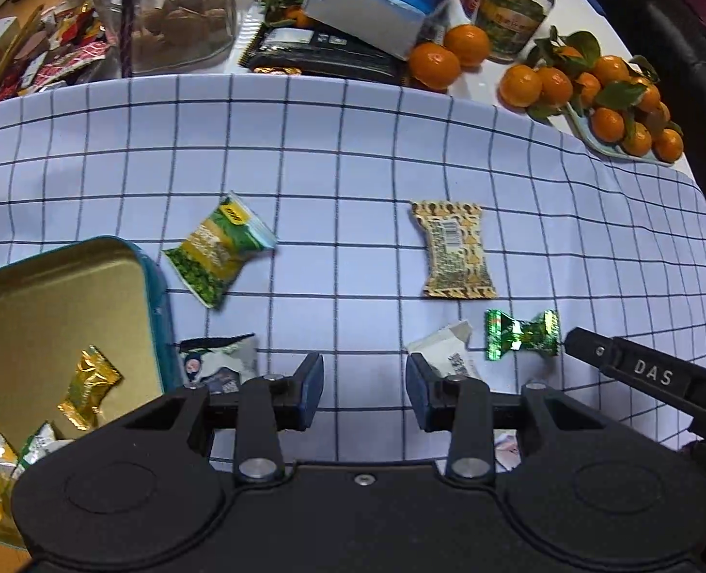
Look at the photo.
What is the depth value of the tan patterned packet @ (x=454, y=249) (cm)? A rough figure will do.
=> 22
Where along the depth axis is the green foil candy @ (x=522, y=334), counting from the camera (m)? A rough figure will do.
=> 0.22
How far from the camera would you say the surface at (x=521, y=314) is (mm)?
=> 238
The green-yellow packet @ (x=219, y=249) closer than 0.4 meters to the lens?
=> yes
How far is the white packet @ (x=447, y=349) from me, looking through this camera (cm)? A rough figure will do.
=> 21
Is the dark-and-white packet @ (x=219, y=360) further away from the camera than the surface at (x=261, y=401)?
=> yes
